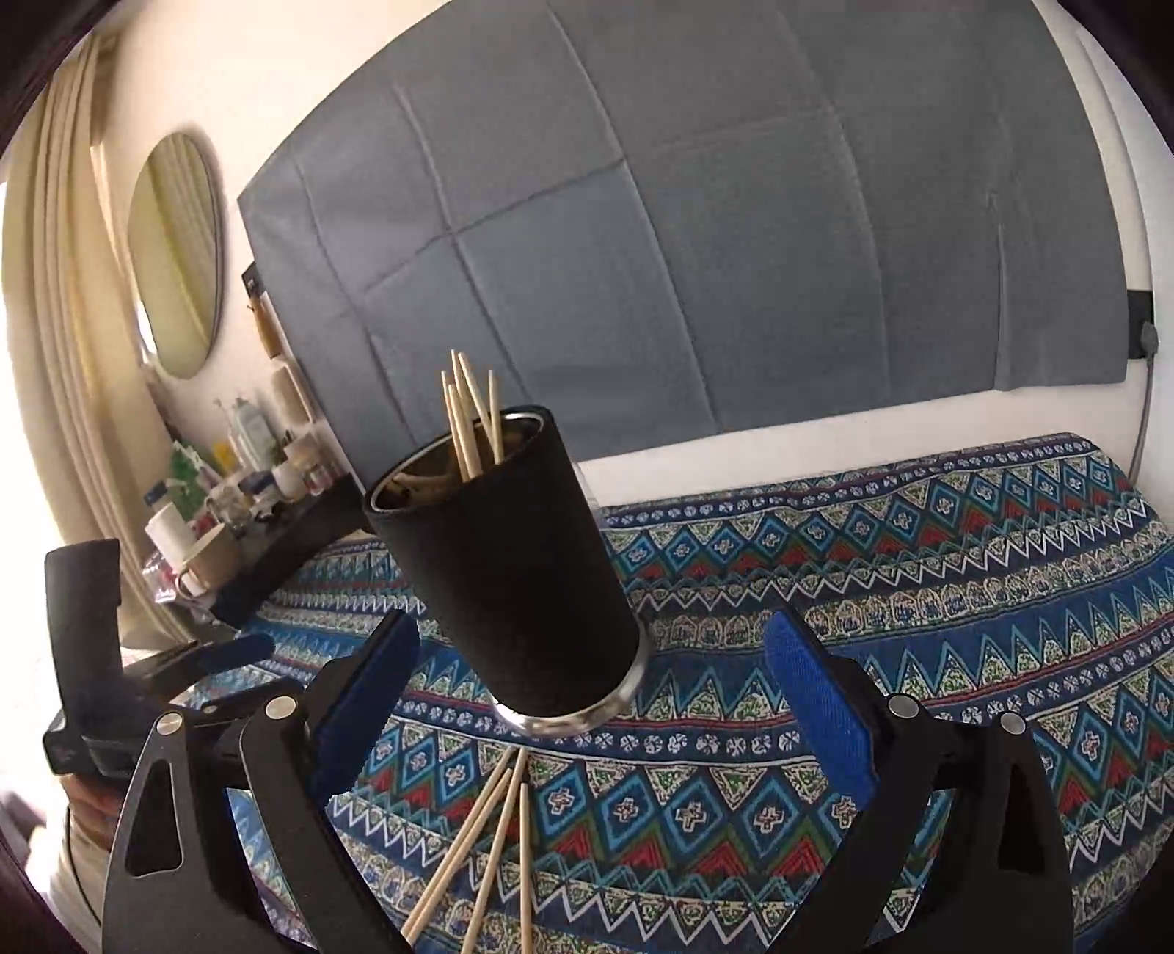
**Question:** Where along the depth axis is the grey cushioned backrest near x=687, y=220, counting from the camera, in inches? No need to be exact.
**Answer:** 14 in.

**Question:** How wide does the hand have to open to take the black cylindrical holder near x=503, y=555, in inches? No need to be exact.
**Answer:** 4 in.

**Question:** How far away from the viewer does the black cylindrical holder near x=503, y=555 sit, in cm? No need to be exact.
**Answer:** 19 cm.

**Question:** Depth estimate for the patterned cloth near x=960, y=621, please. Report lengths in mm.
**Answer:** 189 mm.

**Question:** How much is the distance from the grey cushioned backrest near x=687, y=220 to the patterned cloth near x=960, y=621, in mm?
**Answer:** 392 mm.

